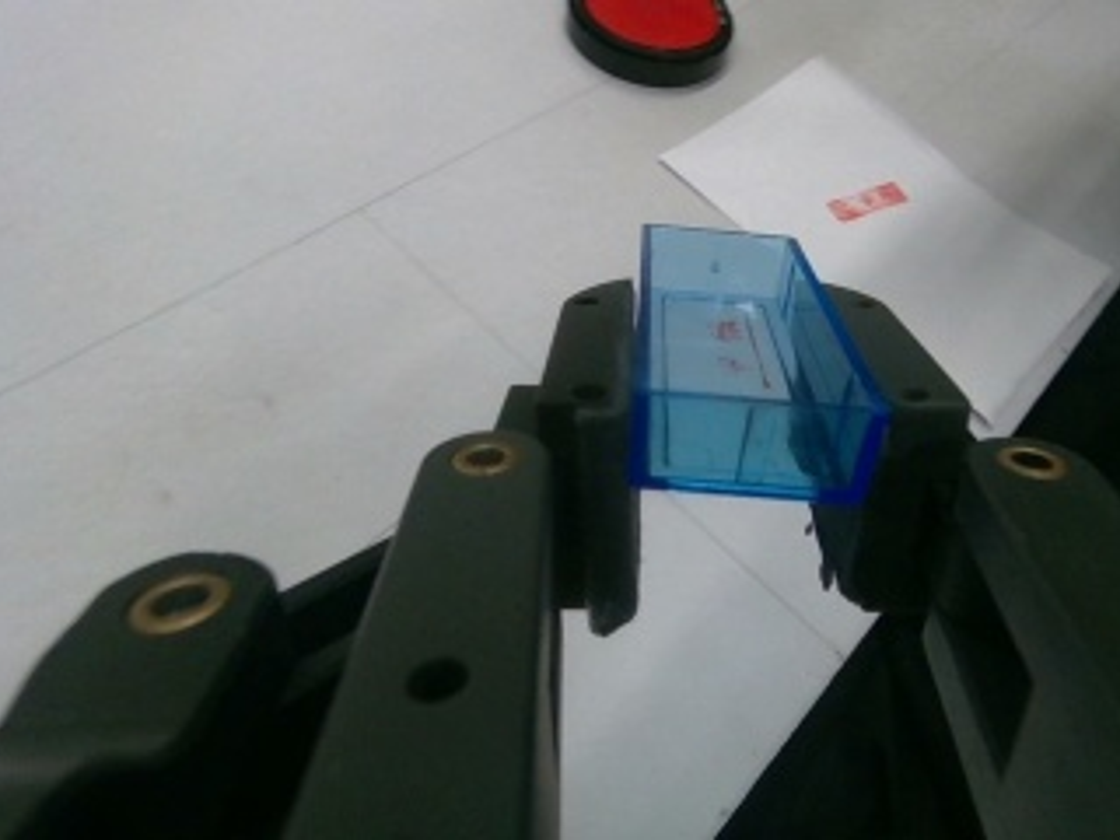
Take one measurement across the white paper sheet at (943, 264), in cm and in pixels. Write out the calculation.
Real size ≈ 15.0 cm
Opposite edges: (754, 101), (1048, 354)
Apparent size = sqrt((1048 - 754)^2 + (354 - 101)^2) = 388 px
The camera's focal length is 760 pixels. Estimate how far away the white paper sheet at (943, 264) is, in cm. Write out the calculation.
Depth = focal length * real size / apparent size = 760 * 15.0 / 388 = 29.4 cm
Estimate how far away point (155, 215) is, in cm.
22.2
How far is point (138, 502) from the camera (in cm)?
18.0
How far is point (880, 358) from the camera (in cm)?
9.7
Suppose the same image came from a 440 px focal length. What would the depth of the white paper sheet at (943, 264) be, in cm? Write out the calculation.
Depth = focal length * real size / apparent size = 440 * 15.0 / 388 = 17.0 cm
